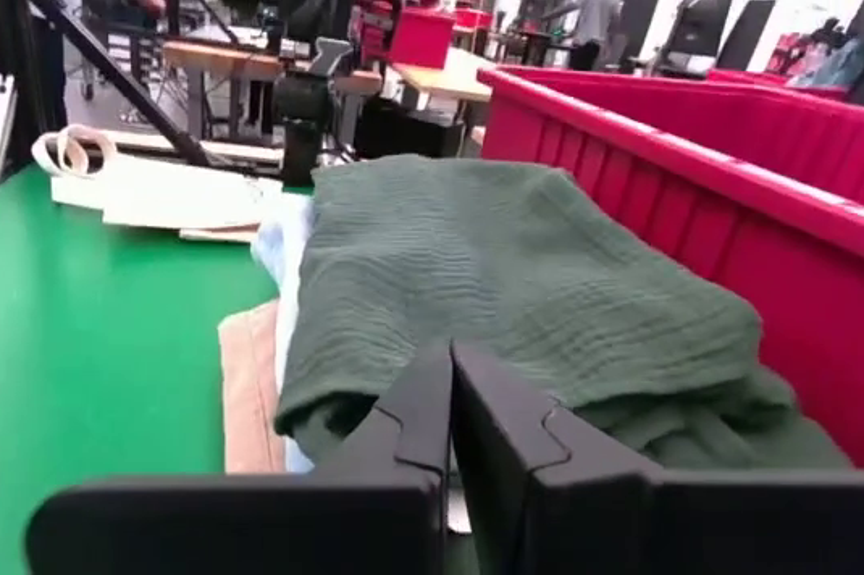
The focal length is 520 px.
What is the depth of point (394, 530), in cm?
3.5
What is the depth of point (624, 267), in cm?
25.2
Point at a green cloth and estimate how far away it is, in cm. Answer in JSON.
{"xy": [465, 249], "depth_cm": 28.5}
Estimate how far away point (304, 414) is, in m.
0.18
